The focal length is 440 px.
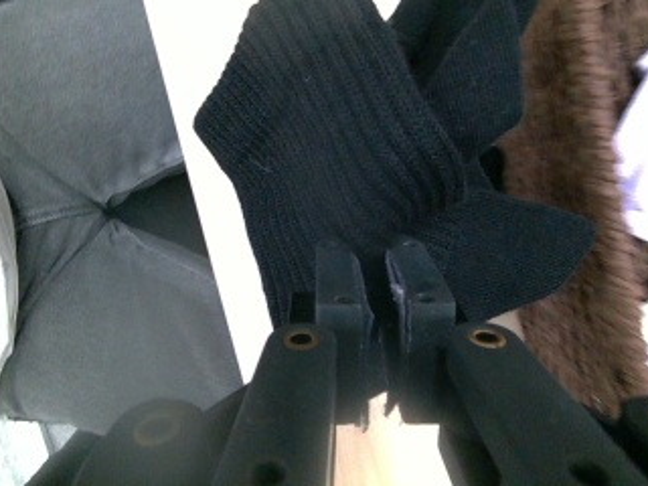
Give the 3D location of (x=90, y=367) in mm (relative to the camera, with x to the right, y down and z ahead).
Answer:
(-199, 106, 374)

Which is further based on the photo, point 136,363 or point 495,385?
point 136,363

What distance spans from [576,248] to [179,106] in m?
0.235

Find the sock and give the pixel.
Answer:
(345, 152)

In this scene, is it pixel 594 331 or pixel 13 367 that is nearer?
pixel 594 331

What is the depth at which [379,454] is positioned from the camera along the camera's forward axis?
0.289 meters

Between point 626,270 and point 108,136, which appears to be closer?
point 626,270

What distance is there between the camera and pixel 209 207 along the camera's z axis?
281mm

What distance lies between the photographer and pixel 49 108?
1.214 ft

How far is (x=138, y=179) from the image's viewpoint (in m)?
0.434

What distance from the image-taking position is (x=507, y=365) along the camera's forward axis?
2.52 inches

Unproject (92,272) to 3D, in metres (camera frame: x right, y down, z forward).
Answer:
(-0.212, 0.027, 0.402)

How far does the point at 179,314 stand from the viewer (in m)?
0.386

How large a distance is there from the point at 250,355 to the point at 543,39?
9.33 inches

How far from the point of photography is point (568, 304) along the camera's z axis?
0.195 meters

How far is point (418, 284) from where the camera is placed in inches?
3.25

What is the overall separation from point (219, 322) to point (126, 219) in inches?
7.09

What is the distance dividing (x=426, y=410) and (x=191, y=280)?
35.5cm
